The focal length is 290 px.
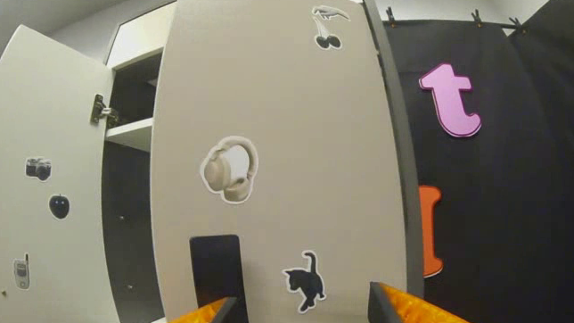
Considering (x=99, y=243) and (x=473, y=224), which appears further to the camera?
(x=473, y=224)

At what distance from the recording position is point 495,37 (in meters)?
0.803

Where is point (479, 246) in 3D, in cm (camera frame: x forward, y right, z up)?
(68.6, 58.4, -28.8)

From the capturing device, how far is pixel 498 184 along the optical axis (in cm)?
70.4

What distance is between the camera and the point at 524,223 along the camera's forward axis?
64.5 centimetres

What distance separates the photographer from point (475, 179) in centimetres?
73.1

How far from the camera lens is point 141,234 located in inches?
21.45

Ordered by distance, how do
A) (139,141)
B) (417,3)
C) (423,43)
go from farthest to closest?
(417,3) > (423,43) > (139,141)

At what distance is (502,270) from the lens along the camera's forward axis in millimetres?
641

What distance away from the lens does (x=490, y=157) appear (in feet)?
2.390

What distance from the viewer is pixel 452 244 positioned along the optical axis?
2.356 ft

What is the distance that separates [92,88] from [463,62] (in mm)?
1088

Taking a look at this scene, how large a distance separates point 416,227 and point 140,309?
1.887 feet

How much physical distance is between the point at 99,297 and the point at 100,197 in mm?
208

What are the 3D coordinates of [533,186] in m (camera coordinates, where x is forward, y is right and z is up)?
(0.656, 0.782, -0.079)

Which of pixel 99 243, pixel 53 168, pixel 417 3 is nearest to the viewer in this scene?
pixel 53 168

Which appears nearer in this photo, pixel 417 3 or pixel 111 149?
pixel 111 149

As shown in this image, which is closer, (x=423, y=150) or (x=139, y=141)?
(x=139, y=141)

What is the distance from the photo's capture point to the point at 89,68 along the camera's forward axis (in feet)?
1.347

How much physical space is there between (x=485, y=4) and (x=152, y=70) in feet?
6.569

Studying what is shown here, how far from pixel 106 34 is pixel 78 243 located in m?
2.052

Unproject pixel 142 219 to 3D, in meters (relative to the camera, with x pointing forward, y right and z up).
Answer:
(0.558, -0.319, -0.142)

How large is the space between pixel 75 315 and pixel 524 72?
145.6 cm
